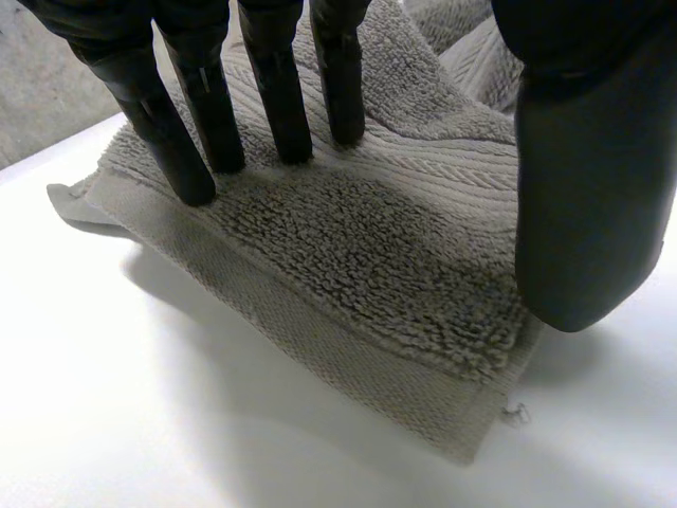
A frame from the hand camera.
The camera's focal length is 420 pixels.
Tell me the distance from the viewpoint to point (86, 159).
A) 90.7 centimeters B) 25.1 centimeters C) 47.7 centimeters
C
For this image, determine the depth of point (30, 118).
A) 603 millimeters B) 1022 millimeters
A
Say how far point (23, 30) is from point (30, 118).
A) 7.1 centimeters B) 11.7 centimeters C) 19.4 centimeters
B
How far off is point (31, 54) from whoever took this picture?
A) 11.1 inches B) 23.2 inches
B
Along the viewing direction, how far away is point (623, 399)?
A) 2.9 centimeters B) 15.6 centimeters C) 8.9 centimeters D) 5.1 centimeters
B
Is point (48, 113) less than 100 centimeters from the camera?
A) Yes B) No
A
